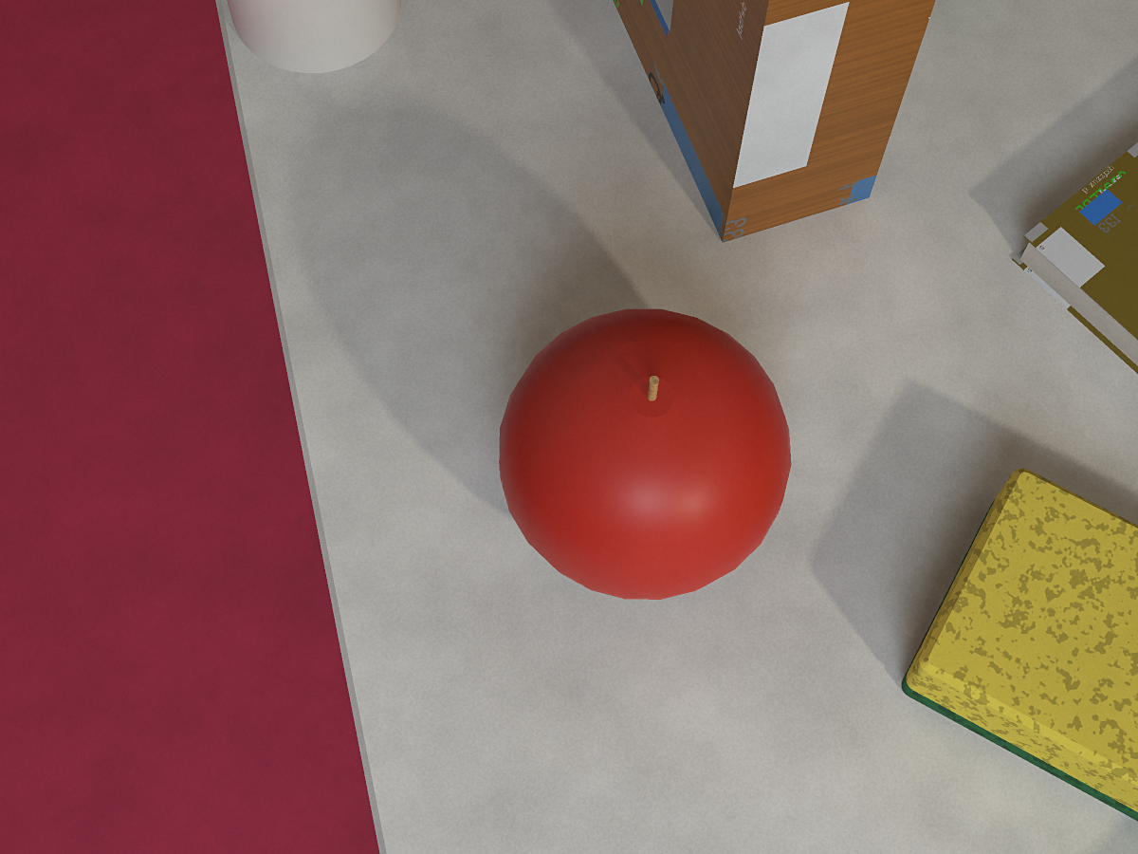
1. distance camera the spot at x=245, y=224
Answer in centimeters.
123.9
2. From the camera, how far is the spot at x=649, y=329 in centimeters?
44.7
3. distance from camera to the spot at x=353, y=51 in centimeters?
56.3
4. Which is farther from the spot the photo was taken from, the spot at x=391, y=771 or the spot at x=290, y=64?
spot at x=290, y=64
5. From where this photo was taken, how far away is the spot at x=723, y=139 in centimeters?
50.4
